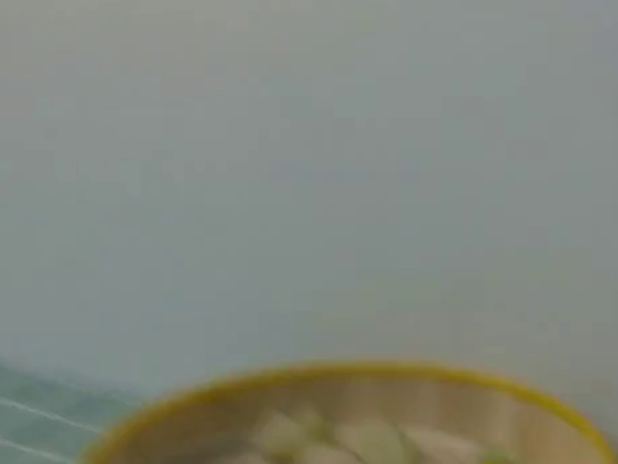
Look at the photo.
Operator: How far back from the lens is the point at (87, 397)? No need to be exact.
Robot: ~88 centimeters
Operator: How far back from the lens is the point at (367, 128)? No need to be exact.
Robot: ~70 centimeters
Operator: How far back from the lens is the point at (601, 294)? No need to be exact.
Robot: ~64 centimeters
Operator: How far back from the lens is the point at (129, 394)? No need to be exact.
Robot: ~86 centimeters
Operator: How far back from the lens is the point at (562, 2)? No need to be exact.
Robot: ~61 centimeters
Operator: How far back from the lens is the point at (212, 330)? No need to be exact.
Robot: ~80 centimeters
